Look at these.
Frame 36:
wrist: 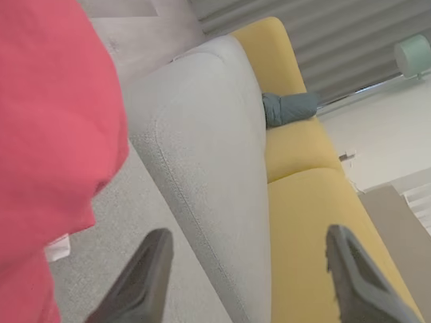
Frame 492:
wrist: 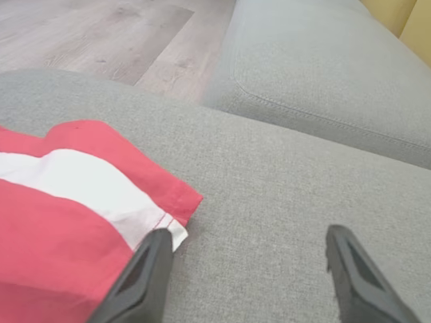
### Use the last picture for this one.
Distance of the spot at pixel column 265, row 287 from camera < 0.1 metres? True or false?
false

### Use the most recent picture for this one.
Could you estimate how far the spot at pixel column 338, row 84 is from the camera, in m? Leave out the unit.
0.66

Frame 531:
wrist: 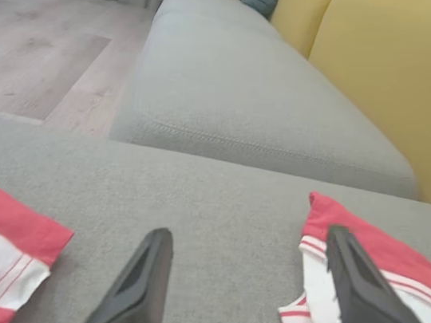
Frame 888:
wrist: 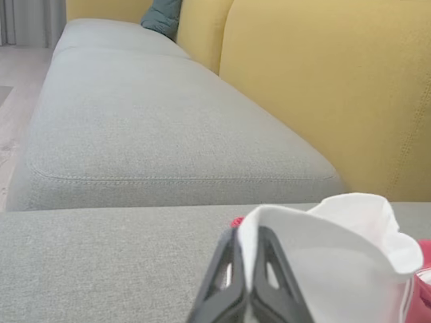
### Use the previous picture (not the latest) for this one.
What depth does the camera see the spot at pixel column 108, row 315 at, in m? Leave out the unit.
0.08

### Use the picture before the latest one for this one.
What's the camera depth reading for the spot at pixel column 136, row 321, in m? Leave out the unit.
0.08

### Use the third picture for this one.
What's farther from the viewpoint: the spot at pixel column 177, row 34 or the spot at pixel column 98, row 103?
spot at pixel column 98, row 103

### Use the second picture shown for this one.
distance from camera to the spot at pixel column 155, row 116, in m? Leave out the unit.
0.38

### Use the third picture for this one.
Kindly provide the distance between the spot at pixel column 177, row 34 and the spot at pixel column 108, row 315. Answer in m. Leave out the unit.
1.11

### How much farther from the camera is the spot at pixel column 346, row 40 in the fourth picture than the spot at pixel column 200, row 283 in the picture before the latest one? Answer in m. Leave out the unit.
0.56

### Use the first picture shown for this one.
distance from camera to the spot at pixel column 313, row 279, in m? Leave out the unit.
1.01

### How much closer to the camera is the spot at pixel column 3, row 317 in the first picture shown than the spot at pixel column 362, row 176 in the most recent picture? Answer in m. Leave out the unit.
0.59

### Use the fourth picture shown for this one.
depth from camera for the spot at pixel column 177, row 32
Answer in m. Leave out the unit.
2.34

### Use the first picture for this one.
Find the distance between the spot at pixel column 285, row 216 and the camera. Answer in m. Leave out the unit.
1.41

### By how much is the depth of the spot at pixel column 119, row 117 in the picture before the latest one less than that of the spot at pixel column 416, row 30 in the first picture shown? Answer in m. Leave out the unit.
2.86

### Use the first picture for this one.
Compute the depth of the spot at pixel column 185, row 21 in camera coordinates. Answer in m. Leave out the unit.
3.13

